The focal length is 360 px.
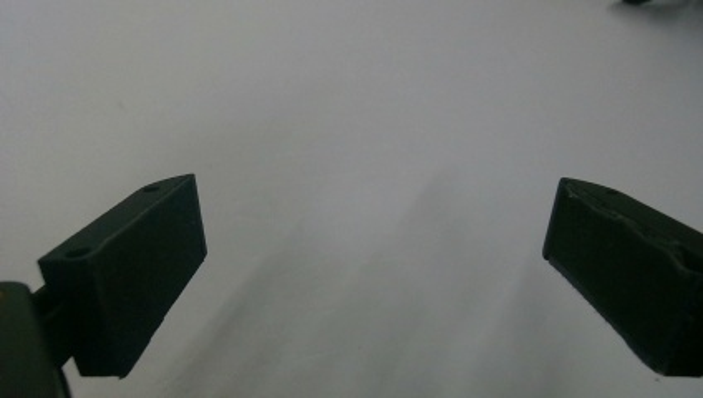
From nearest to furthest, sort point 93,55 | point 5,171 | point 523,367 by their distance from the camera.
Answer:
point 523,367, point 5,171, point 93,55

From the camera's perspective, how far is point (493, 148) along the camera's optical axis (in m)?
0.165

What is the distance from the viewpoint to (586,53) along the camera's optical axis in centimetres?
19.8

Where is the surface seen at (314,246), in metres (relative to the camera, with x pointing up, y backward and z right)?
(-0.018, -0.138, -0.014)

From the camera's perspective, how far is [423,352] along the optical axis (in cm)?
12.3

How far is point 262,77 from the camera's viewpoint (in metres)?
0.177

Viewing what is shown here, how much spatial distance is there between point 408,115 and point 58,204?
15.1 centimetres

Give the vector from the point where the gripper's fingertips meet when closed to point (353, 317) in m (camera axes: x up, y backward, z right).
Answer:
(-0.040, -0.015, -0.009)

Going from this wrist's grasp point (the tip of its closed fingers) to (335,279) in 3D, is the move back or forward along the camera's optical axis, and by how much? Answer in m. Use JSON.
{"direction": "forward", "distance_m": 0.021}

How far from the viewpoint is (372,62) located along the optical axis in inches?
7.33

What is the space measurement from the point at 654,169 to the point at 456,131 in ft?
0.303

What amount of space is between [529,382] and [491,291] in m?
0.032

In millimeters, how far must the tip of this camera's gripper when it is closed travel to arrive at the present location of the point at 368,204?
37

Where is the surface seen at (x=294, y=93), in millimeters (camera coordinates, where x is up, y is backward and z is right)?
(51, -173, -28)

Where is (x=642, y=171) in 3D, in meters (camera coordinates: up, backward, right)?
(0.013, -0.164, 0.134)

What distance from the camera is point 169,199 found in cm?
8.0

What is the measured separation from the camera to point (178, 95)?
0.552ft

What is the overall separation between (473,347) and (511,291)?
0.027m

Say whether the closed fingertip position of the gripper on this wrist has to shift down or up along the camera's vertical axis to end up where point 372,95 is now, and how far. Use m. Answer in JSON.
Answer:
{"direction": "up", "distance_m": 0.053}

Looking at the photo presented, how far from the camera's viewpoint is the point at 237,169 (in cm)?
15.2

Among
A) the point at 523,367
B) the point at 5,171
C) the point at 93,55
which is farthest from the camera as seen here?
the point at 93,55

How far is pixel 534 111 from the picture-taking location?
17.6 cm

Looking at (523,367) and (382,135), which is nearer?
(523,367)

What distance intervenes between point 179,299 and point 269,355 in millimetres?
38

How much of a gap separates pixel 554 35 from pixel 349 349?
202 millimetres

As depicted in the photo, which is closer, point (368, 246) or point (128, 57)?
point (368, 246)

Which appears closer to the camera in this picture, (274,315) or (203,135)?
(274,315)
